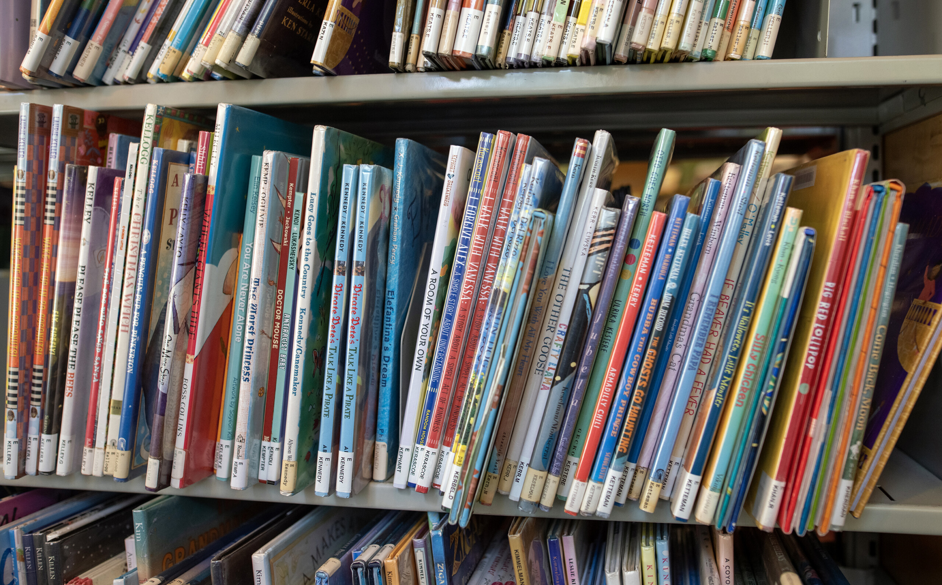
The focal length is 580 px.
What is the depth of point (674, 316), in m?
0.433
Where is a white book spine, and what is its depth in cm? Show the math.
Location: (114, 316)
Edge pixels: (97, 477), (134, 143)
Apparent span = sqrt((134 - 97)^2 + (477 - 143)^2) = 336 px
True span ≈ 27.6 cm
Distance = focal length * true span / apparent span = 580 * 27.6 / 336 = 47.6 cm
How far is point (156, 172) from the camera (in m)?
0.462
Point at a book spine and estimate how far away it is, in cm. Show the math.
Location: (815, 343)
Edge pixels: (764, 524), (863, 151)
Apparent span = sqrt((863 - 764)^2 + (524 - 151)^2) = 386 px
True span ≈ 27.1 cm
Distance = focal length * true span / apparent span = 580 * 27.1 / 386 = 40.7 cm
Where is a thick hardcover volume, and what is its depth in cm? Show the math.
Location: (219, 282)
Edge pixels: (185, 485), (247, 109)
Apparent span = sqrt((247 - 185)^2 + (485 - 109)^2) = 381 px
True span ≈ 31.0 cm
Distance = focal length * true span / apparent span = 580 * 31.0 / 381 = 47.2 cm
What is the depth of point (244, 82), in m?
0.495
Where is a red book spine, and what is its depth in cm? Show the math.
Location: (466, 299)
Edge pixels: (424, 492), (503, 130)
Apparent span = sqrt((503 - 424)^2 + (492 - 130)^2) = 371 px
True span ≈ 28.7 cm
Distance = focal length * true span / apparent span = 580 * 28.7 / 371 = 44.9 cm
